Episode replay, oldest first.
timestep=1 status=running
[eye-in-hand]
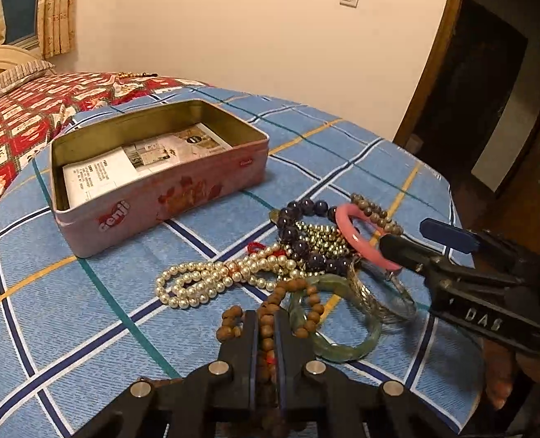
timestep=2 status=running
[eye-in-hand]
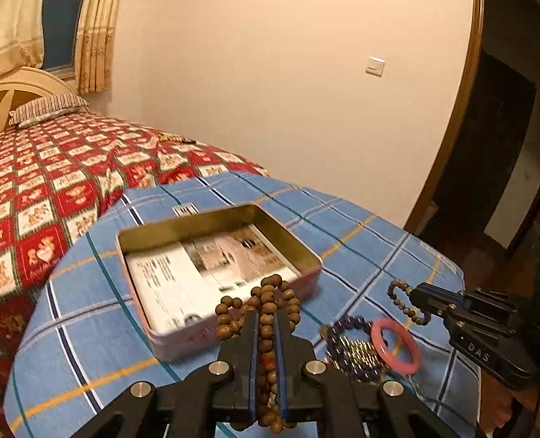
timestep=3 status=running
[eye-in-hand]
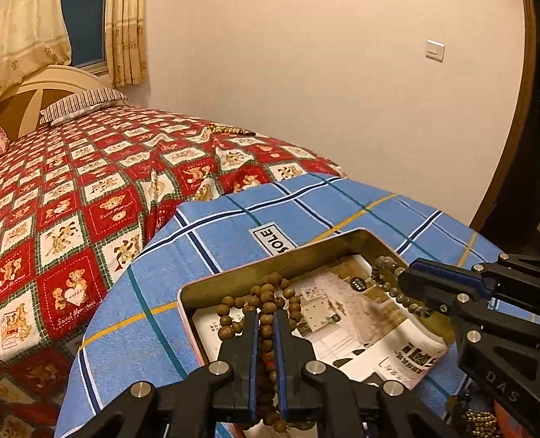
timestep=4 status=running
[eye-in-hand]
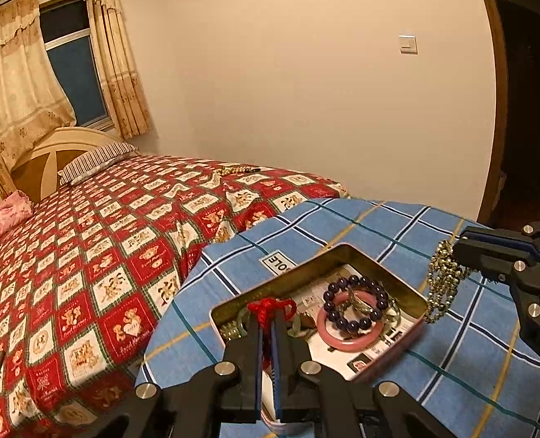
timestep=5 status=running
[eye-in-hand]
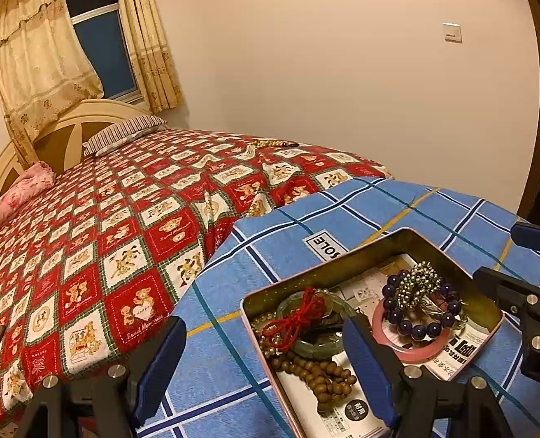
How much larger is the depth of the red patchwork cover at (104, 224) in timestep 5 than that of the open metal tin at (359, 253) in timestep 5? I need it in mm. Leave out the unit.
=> 235
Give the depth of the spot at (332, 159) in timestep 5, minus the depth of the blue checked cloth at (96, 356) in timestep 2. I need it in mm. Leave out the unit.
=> 406
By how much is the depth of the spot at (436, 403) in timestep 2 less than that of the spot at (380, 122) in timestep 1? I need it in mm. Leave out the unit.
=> 978
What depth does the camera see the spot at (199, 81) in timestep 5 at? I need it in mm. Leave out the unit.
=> 2062
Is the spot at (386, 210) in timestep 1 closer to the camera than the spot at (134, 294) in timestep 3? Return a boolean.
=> false
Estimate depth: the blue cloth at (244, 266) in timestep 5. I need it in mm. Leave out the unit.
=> 281
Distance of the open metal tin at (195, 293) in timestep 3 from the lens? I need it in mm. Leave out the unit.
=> 183
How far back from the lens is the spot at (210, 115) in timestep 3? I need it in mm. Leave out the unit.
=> 2026
